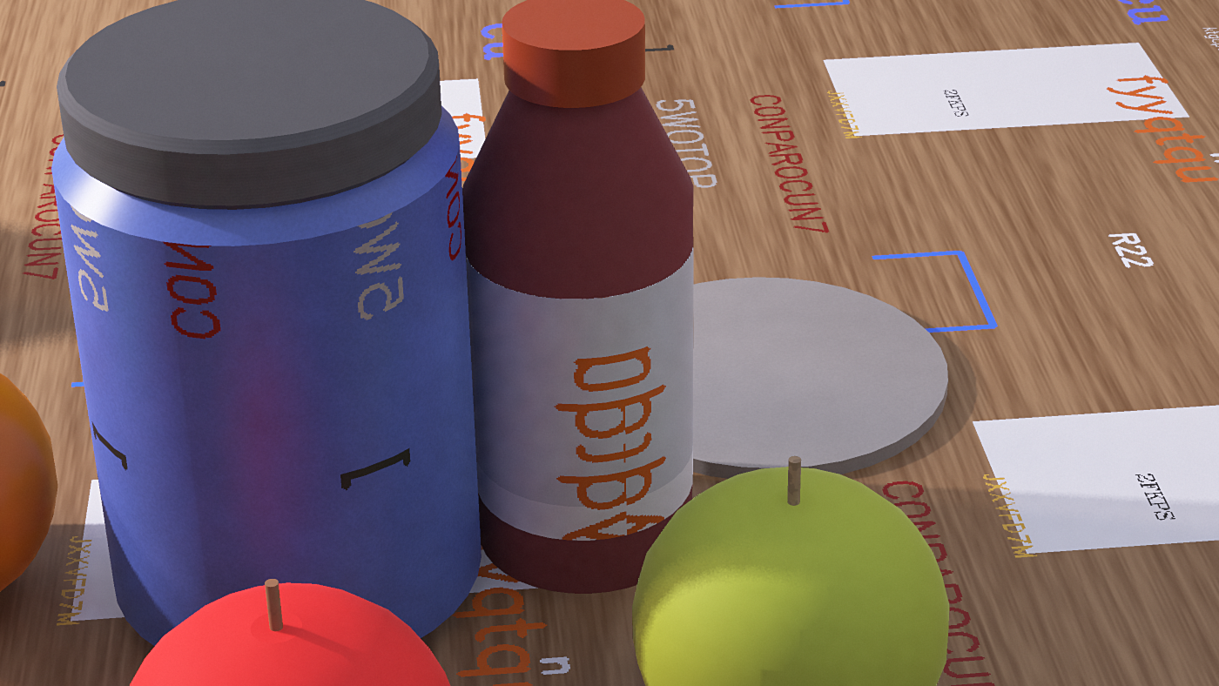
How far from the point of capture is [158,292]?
1.565 ft

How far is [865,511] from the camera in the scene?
48.3 cm

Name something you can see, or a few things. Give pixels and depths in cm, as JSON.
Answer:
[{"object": "bottle", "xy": [579, 304], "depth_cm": 51.6}]

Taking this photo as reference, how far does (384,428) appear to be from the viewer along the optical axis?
1.642 feet

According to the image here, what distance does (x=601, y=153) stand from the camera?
0.51 metres

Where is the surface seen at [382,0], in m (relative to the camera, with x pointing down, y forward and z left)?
(-0.120, 0.851, 0.079)

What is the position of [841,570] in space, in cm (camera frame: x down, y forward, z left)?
(4.4, 47.0, -4.5)

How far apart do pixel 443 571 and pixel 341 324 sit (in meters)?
0.07

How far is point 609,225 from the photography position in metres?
0.51

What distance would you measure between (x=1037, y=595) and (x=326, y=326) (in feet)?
0.59

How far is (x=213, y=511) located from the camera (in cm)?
50.2

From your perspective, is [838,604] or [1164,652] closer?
[838,604]

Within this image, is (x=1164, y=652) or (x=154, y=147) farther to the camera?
(x=1164, y=652)

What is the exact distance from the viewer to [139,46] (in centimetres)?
50.0

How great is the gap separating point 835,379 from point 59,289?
0.22 m

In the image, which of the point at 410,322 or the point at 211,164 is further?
the point at 410,322

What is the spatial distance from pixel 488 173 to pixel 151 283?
0.08 meters

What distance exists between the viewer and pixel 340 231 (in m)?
0.47
